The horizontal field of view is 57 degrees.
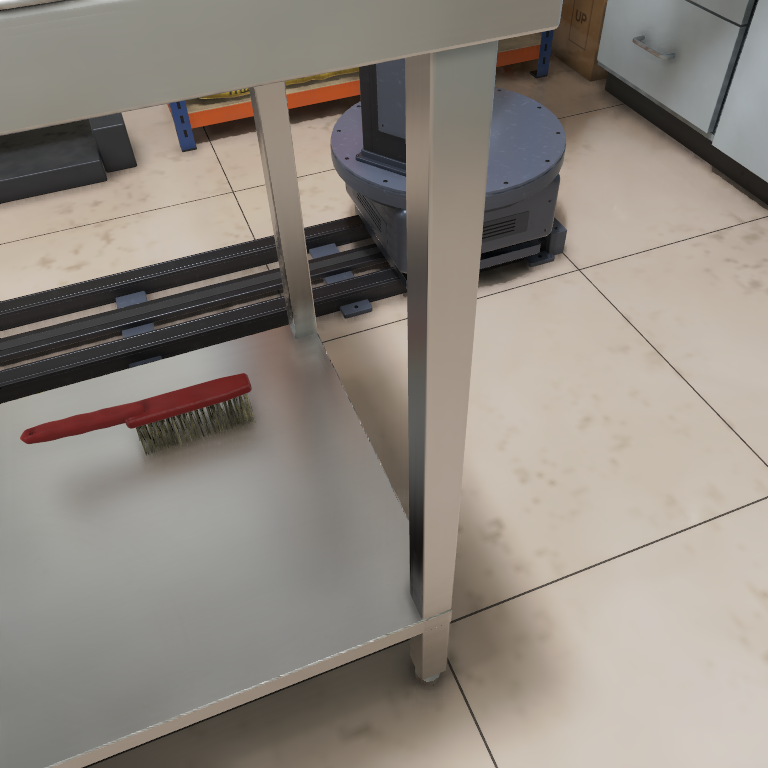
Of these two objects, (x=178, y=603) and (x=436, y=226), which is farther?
(x=178, y=603)

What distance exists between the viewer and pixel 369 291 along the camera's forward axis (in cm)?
141.7

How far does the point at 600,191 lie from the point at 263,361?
3.411 ft

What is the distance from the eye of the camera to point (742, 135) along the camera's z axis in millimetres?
1570

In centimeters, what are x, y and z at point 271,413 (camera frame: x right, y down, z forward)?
(-15.4, 4.0, 97.4)

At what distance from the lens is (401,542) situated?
82.9 cm

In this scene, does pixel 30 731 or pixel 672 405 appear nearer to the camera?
pixel 30 731

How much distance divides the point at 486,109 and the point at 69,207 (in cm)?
160.1

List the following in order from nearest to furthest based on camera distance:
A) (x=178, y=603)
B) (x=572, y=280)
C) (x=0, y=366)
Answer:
(x=178, y=603) → (x=0, y=366) → (x=572, y=280)

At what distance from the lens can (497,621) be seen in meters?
0.97

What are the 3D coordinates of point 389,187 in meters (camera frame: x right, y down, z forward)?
(0.010, -0.345, 1.252)

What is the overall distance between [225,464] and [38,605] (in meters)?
0.26

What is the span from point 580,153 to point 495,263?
568 millimetres

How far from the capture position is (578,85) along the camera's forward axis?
2.09 metres

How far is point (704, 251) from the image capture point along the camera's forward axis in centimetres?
152.1

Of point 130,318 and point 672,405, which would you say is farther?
point 130,318

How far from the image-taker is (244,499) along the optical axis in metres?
0.88

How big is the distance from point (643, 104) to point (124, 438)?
165.4 centimetres

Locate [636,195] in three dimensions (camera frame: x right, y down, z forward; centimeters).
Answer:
(59.4, -44.4, 167.8)

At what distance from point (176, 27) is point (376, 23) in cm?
7.8

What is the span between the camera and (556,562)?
3.365 feet

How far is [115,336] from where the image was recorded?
4.564 ft

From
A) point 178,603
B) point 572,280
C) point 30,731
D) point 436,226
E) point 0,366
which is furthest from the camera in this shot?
point 572,280
